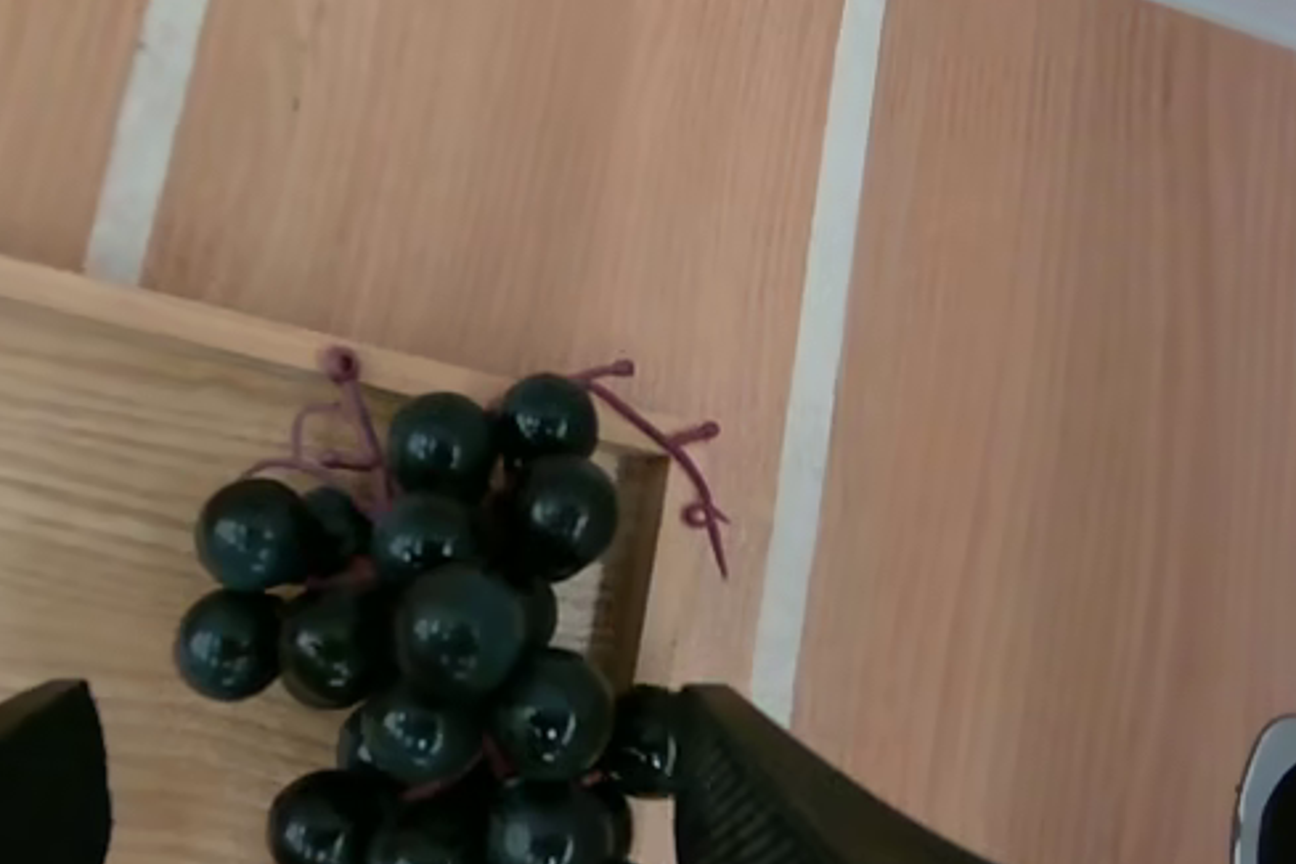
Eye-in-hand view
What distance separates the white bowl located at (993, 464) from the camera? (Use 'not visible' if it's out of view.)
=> not visible
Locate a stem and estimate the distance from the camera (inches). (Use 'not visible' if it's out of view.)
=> (340, 364), 8.0 inches
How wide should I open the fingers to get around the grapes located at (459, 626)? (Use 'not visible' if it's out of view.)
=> 0.8 inches.
